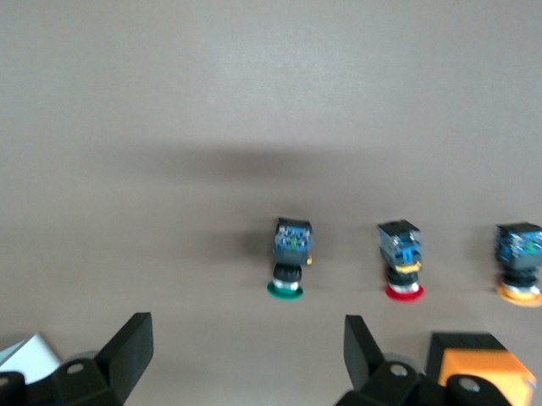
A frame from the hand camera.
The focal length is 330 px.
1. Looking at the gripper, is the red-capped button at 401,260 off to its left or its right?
right
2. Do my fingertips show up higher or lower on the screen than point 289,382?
Higher
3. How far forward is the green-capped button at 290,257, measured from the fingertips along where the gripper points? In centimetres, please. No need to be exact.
16
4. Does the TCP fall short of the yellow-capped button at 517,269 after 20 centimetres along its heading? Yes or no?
No
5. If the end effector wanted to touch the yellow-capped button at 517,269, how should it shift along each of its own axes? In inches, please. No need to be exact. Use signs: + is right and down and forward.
[+10, +1, +6]
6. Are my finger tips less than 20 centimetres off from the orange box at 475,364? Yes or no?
No
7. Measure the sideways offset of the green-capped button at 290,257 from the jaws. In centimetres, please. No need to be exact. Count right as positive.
+3
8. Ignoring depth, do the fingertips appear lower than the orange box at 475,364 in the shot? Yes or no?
No
